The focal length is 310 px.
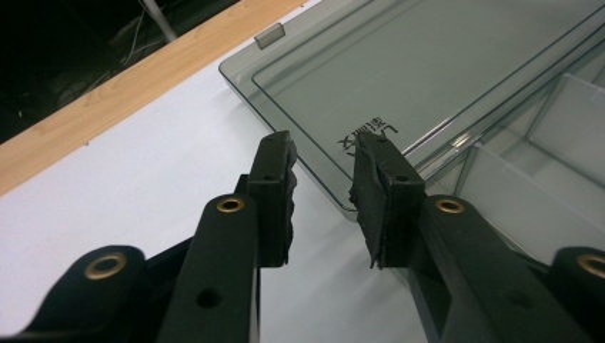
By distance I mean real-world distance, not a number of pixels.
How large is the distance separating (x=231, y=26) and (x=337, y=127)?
0.200m

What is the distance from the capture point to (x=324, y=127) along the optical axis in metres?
0.174

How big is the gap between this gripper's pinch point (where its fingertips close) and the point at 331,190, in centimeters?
3.7

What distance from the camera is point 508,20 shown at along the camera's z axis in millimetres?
196

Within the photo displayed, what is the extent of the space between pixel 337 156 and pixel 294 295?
2.72 inches

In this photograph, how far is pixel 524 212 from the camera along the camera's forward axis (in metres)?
0.110

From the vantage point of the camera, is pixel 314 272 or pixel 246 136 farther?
pixel 246 136

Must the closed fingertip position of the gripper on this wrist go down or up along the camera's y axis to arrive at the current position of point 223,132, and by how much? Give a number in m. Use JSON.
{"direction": "up", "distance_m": 0.021}

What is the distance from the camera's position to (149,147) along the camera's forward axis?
0.210 meters

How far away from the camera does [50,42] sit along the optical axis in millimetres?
1243

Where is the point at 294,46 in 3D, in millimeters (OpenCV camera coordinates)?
(-6, -90, 223)

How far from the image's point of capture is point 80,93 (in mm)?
1449

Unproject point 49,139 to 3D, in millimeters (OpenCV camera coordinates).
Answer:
(-223, -28, 270)

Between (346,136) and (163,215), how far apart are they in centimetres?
11.3

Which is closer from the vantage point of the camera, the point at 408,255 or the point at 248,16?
the point at 408,255

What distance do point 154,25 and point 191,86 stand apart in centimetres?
166.5

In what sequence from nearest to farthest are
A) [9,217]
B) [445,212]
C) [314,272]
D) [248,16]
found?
[445,212] < [314,272] < [9,217] < [248,16]

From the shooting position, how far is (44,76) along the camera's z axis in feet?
4.608

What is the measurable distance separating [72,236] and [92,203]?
0.022 metres

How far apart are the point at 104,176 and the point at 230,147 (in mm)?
89

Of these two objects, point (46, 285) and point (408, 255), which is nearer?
point (408, 255)

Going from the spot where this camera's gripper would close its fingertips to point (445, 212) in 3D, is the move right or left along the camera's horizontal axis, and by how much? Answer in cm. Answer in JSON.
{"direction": "right", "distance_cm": 2.9}

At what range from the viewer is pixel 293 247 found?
0.151 meters

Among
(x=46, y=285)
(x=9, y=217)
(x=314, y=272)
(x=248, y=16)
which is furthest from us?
(x=248, y=16)

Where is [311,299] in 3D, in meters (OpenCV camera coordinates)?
(0.004, 0.056, 0.137)

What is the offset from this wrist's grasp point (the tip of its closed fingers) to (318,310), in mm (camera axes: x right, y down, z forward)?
(2, 65, 26)

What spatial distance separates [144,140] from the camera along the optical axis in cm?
21.5
